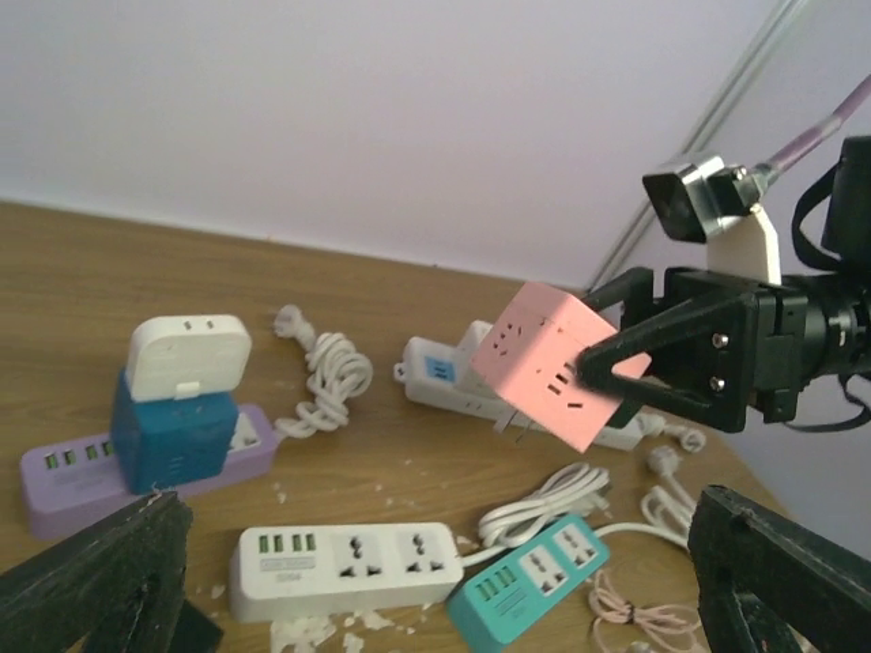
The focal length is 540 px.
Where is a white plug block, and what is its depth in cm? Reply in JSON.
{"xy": [291, 572], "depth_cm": 33.9}
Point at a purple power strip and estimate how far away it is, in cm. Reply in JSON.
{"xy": [74, 486], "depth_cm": 32.3}
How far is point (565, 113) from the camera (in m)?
0.774
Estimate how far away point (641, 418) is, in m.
0.679
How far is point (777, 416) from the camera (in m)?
0.249
